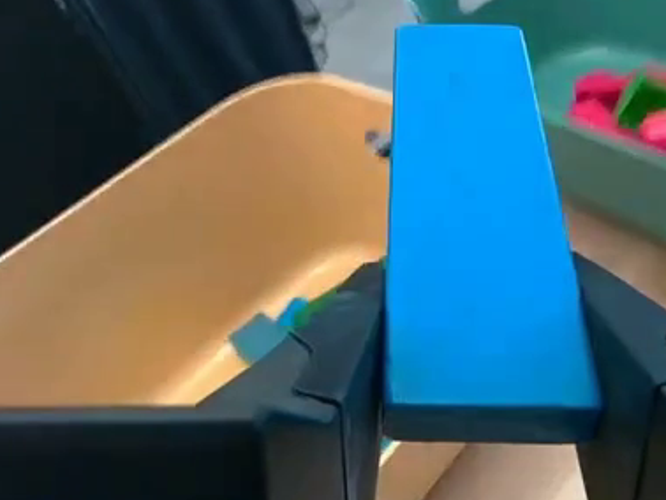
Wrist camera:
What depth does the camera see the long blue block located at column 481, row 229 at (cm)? 9.2cm
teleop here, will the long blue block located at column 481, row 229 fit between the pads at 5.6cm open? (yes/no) Yes
